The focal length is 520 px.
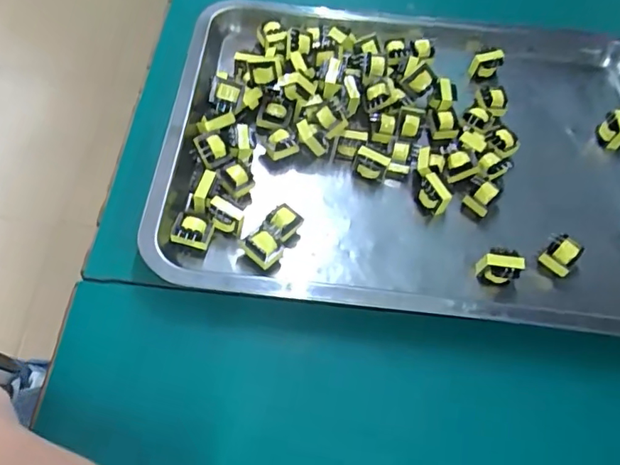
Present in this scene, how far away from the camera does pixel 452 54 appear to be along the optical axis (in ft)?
1.54

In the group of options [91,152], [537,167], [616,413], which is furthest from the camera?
[91,152]

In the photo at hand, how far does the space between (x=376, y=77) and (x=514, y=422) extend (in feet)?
0.86

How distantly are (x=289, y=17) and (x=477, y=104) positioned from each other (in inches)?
7.08

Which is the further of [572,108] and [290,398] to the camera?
[572,108]

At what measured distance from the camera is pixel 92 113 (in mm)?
1903

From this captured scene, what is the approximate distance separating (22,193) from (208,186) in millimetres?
2046

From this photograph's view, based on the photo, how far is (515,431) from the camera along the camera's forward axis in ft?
1.08

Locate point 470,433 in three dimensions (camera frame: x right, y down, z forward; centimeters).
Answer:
(10.0, 12.7, 33.3)

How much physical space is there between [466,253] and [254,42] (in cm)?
25.8

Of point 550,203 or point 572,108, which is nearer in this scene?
point 550,203

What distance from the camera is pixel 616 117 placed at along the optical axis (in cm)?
42.2

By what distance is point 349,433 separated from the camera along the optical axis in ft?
1.09

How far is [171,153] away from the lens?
366 millimetres

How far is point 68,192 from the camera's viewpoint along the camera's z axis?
6.770ft

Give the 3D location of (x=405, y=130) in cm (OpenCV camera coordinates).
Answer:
(7.3, -7.8, 41.0)

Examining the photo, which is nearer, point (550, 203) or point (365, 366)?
point (365, 366)

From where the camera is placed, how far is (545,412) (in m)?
0.33

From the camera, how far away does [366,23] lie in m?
0.48

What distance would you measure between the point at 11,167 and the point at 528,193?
6.955 ft

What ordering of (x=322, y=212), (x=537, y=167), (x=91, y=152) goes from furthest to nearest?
(x=91, y=152) > (x=537, y=167) > (x=322, y=212)

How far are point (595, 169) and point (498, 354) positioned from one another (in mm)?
194

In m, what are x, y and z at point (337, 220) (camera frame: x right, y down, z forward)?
(0.019, -0.008, 0.377)
